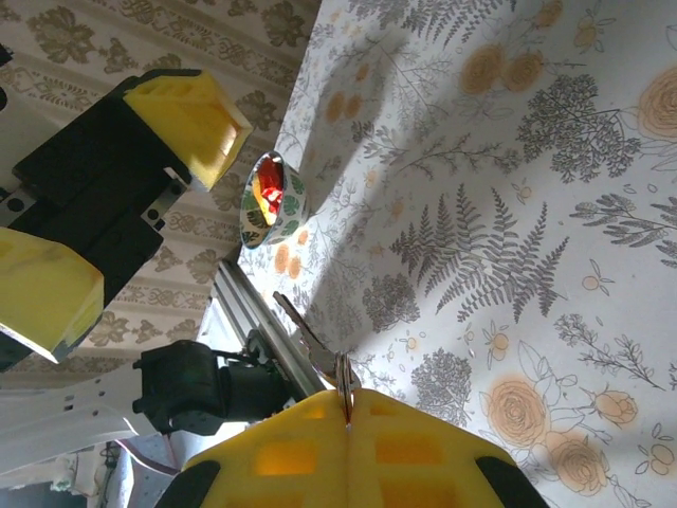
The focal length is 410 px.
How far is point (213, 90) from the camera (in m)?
0.168
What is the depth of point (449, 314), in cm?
30.9
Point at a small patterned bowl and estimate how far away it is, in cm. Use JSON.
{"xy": [273, 198], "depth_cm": 46.7}
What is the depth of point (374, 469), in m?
0.062
